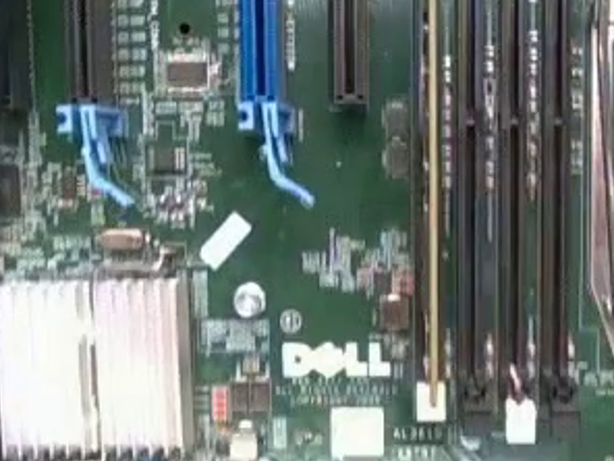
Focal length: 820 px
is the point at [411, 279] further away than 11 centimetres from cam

yes

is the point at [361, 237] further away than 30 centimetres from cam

no

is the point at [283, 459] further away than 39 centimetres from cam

no

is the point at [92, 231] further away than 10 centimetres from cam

yes

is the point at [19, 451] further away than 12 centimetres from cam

yes

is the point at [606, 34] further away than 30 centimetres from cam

no

